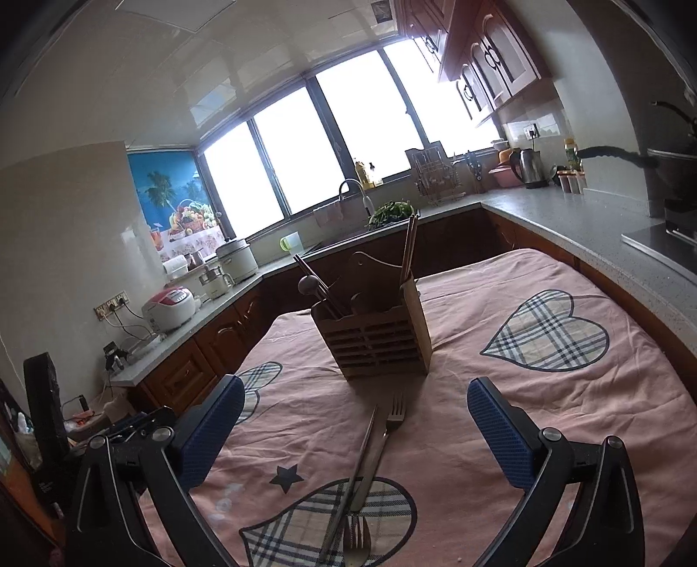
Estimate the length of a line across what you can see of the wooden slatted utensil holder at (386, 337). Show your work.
Physical size ≈ 18.7 cm
Edges: (352, 255), (383, 373)
Size in pixels = sqrt((383 - 352)^2 + (373 - 255)^2) = 122 px
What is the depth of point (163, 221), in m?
1.692
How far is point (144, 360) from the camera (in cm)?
89.5
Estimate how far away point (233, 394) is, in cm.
9.5
